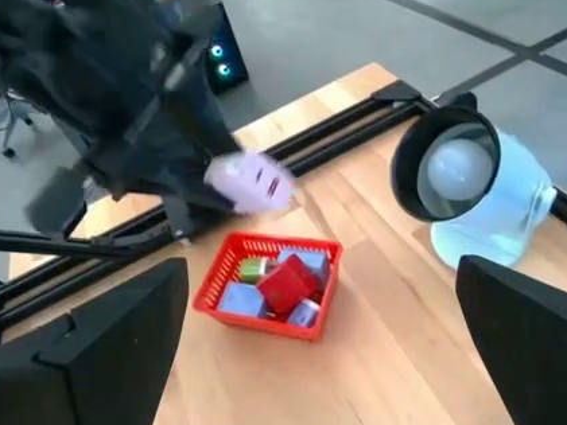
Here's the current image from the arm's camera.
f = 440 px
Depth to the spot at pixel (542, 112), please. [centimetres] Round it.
About 180 centimetres.
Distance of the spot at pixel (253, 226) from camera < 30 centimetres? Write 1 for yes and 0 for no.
0
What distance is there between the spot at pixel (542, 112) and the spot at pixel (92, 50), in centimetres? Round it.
About 200 centimetres.
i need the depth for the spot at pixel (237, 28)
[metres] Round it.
About 3.22 metres.
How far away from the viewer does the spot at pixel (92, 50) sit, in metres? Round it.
About 0.23 metres.
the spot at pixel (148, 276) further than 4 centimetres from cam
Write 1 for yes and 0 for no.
1
